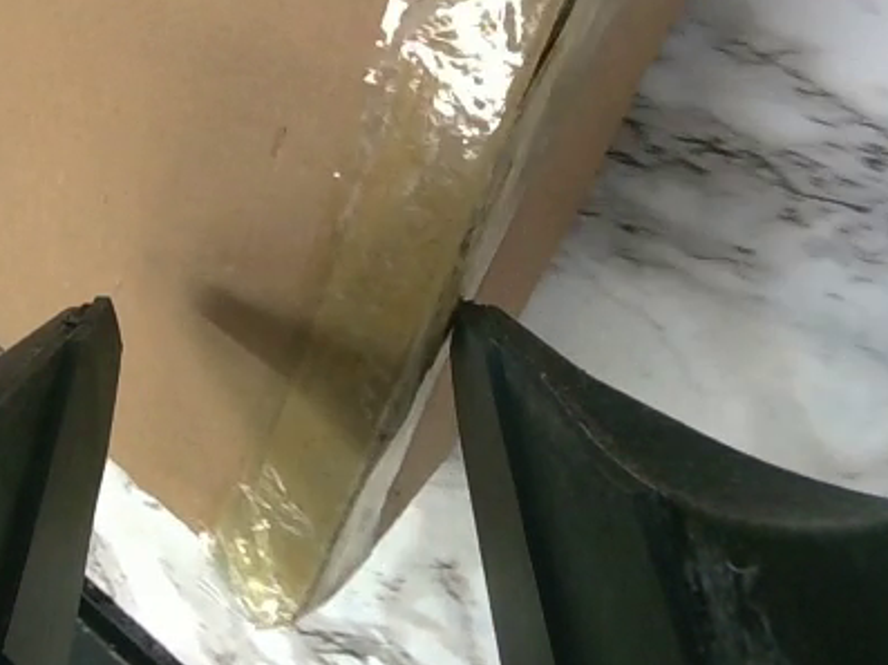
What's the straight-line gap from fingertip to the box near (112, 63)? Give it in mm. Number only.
56

